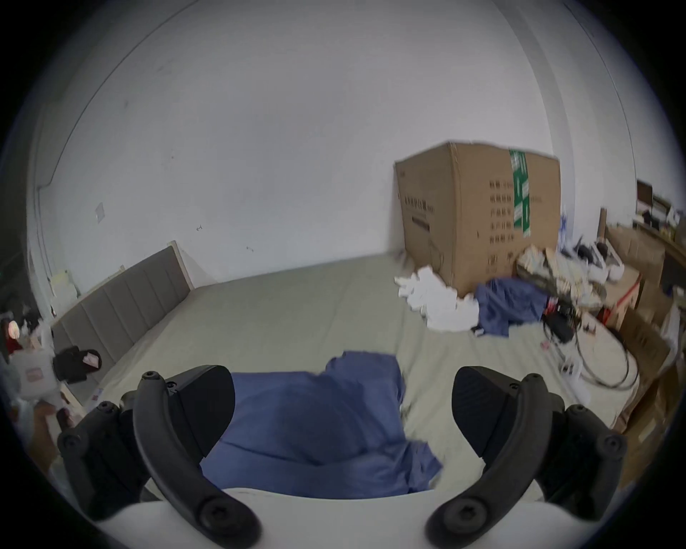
**Question:** Depth of the point at x=478, y=242 from the viewer? Tell me briefly.
**Answer:** Close to 51.6 centimeters.

**Question:** I'd like to know which is nearer the camera: the point at x=468, y=159 or the point at x=311, y=217. Tell me briefly.
**Answer:** Closer: the point at x=468, y=159

**Question:** Order the point at x=420, y=232 and the point at x=444, y=287 by distance to the camera: which is closest? Answer in a sentence.
**Answer:** That's the point at x=444, y=287.

**Question:** Let me know the depth of the point at x=267, y=236. Tell me briefly.
**Answer:** About 113.2 centimeters.

